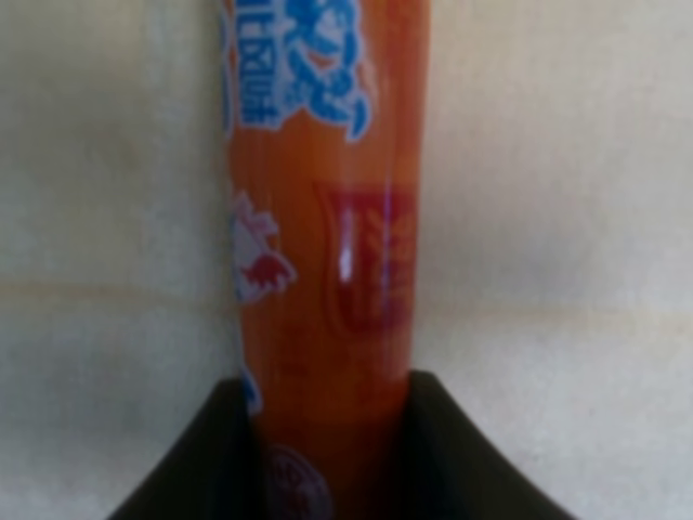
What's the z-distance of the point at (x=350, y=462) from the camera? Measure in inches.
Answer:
3.9
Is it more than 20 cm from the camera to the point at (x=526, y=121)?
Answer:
no
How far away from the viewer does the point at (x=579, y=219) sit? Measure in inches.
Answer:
4.6
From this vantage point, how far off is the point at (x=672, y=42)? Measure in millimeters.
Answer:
109
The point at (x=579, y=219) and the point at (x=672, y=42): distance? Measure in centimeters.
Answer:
3.2
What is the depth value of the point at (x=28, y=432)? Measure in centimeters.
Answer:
12.0
